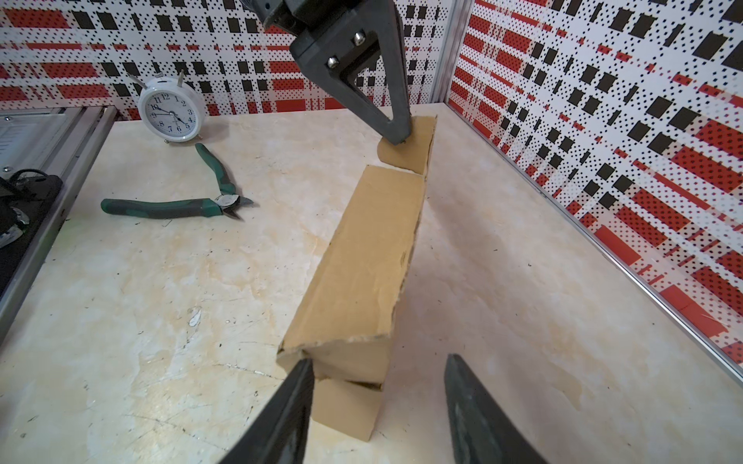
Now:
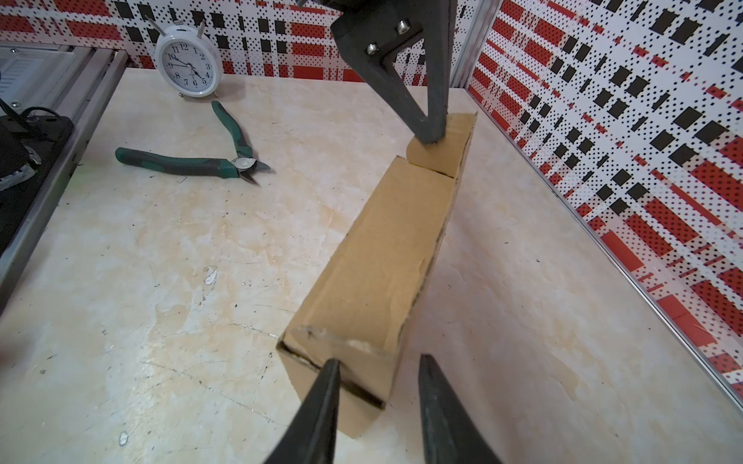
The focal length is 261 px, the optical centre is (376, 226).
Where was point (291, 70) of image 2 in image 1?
[274, 105]
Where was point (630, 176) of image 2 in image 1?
[614, 170]
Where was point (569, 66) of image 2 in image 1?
[539, 70]
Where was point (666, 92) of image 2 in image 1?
[635, 84]
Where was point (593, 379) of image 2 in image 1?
[598, 384]
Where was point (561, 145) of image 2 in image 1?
[543, 146]
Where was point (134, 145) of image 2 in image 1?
[121, 194]
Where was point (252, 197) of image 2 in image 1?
[236, 232]
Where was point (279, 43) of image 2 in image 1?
[259, 81]
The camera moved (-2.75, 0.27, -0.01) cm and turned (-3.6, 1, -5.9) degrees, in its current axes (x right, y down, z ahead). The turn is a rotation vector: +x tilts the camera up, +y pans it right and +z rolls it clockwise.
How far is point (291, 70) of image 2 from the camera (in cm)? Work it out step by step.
In image 1: (274, 105)
Lens distortion: small, but non-square pixels can throw off triangulation
Depth by eye: about 58.8 cm
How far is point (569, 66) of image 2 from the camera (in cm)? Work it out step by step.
In image 1: (539, 70)
Lens distortion: small, but non-square pixels can throw off triangulation
Depth by eye: about 47.8 cm
